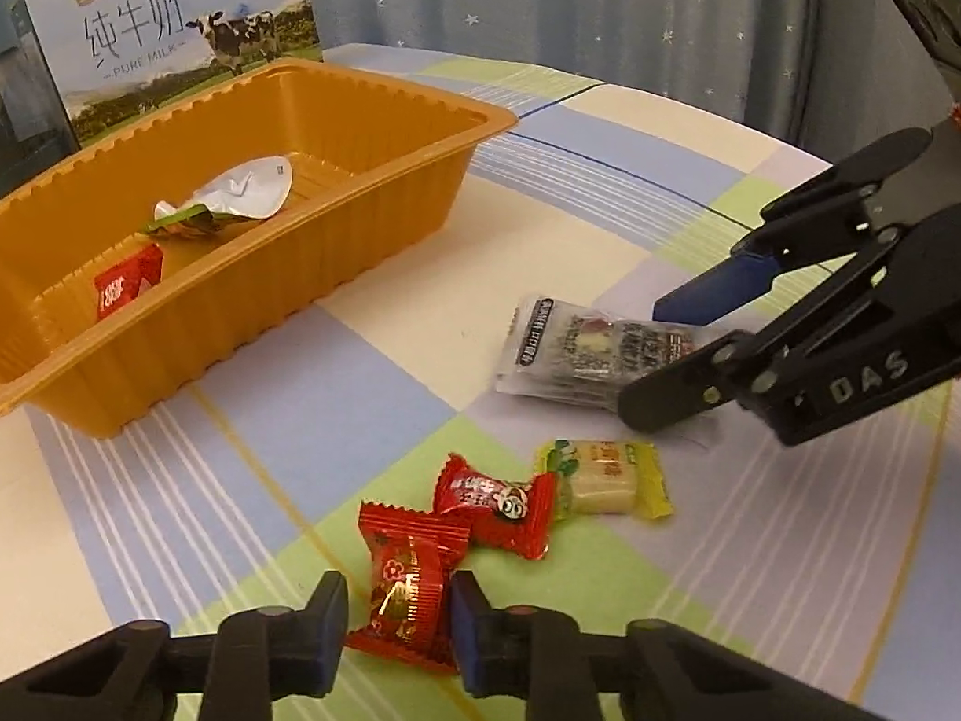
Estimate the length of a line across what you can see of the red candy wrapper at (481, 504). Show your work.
Actual size ≈ 3.6 cm
Endpoints: (434, 495), (552, 518)
Apparent size = sqrt((552 - 434)^2 + (518 - 495)^2) = 120 px
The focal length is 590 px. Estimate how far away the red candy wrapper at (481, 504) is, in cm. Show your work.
Distance from the camera = focal length * actual size / apparent size = 590 * 3.6 / 120 = 17.7 cm
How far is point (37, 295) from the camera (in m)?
0.312
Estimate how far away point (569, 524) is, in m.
0.183
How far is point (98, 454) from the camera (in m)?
0.230
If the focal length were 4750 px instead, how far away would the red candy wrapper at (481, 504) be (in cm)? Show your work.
Distance from the camera = focal length * actual size / apparent size = 4750 * 3.6 / 120 = 142.5 cm
